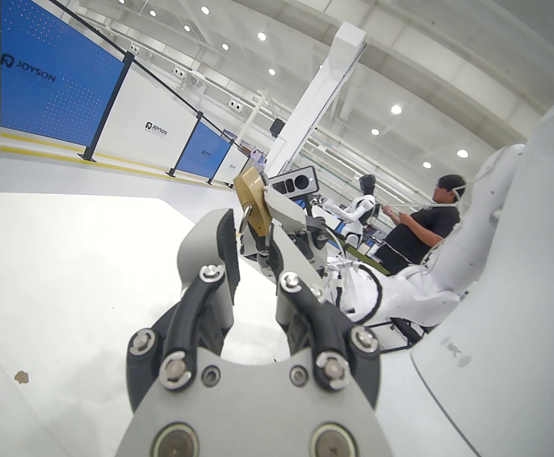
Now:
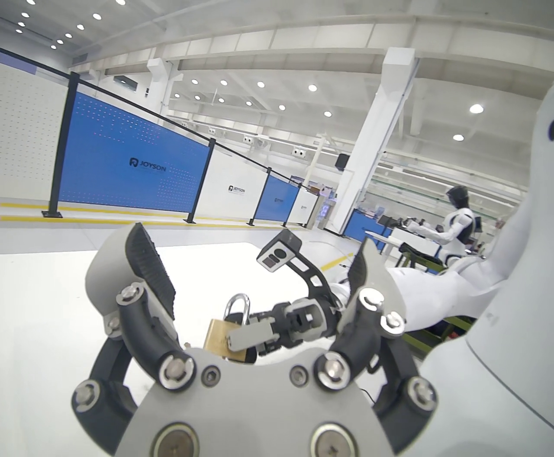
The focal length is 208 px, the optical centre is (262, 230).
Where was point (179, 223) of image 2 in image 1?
[72, 158]
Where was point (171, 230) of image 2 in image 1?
[60, 167]
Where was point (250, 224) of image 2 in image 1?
[170, 174]
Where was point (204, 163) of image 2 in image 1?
[115, 83]
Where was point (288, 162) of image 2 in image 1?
[222, 113]
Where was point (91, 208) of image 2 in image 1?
out of view
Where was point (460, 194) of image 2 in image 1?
[369, 182]
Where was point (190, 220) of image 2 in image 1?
[88, 157]
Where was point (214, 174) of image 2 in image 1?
[128, 102]
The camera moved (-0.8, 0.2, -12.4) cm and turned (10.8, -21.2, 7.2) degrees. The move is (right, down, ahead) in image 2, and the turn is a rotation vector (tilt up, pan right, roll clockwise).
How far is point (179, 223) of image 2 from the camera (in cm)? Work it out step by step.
In image 1: (72, 158)
Lens distortion: too large to triangulate
Depth by eye ≈ 260.2 cm
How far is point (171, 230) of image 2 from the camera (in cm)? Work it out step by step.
In image 1: (60, 167)
Lens distortion: too large to triangulate
Depth by eye ≈ 230.0 cm
